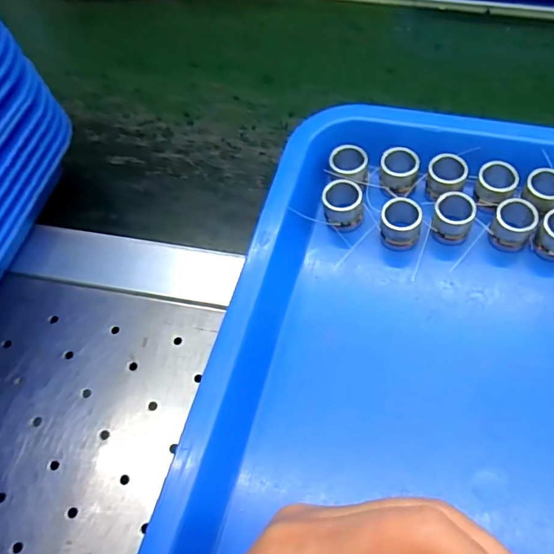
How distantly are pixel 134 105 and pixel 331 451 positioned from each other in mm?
319

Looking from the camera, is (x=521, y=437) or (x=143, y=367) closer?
(x=521, y=437)

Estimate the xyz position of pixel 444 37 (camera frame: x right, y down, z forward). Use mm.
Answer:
(149, -208, 414)

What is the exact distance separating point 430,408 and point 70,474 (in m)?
0.193

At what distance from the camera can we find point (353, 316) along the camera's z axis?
281 millimetres

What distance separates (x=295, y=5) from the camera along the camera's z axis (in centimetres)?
46.6

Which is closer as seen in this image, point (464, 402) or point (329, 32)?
point (464, 402)

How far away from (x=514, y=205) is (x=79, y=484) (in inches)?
11.35

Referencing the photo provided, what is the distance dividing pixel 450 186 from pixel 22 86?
25.9cm

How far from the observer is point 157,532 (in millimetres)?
210

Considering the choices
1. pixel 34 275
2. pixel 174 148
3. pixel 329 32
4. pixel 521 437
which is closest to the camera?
pixel 521 437

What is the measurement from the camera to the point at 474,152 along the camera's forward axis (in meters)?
0.301

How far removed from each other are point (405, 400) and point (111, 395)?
165 millimetres

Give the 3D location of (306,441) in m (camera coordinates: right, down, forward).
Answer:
(0.017, 0.087, 0.249)

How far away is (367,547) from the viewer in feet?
0.374

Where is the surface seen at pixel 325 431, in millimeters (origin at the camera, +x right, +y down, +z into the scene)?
(27, 83, 250)

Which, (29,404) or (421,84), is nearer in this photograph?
(29,404)

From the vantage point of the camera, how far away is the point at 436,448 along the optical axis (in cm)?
23.4

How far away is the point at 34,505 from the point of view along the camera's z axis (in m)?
0.262

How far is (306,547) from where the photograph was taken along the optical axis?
0.388ft

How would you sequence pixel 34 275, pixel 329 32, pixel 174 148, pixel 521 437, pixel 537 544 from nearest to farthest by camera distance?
pixel 537 544
pixel 521 437
pixel 34 275
pixel 174 148
pixel 329 32

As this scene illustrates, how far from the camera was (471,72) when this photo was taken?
1.263 ft

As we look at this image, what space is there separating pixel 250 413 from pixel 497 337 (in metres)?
0.145
